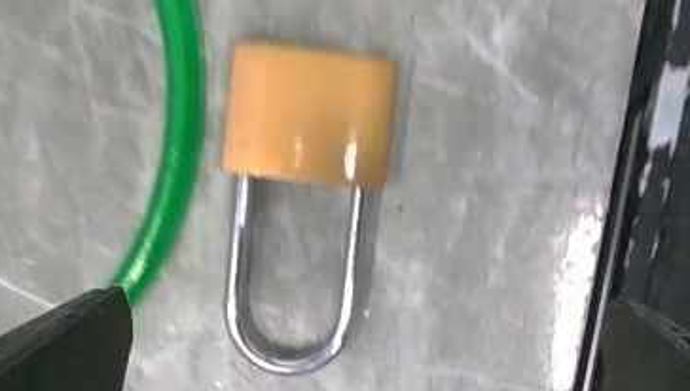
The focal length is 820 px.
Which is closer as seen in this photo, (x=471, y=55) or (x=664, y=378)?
(x=664, y=378)

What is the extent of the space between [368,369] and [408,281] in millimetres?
35

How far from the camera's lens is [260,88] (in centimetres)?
27.9

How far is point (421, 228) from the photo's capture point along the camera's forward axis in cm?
29.6

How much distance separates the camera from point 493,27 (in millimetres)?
291

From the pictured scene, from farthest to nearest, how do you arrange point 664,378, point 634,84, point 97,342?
point 634,84 > point 97,342 > point 664,378

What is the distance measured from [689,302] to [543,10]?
0.120 m

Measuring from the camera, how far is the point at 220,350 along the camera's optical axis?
0.300m

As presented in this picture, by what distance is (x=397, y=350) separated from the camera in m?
0.299

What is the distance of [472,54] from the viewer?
0.958ft

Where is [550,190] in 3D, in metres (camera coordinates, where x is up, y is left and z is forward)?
(0.002, -0.075, 0.294)

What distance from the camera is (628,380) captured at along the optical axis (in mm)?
129

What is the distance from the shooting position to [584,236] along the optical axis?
0.966 feet

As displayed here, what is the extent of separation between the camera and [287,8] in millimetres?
293

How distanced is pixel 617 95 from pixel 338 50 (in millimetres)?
102

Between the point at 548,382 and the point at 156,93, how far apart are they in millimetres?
177

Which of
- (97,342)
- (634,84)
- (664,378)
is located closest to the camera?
(664,378)

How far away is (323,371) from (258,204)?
0.065 metres

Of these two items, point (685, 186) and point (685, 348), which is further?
point (685, 186)

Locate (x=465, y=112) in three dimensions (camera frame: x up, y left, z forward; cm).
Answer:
(2.9, -4.4, 29.3)

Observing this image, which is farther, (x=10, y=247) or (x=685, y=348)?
(x=10, y=247)

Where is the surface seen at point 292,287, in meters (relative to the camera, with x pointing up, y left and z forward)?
(-0.033, 0.018, 0.298)

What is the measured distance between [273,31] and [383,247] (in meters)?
0.086
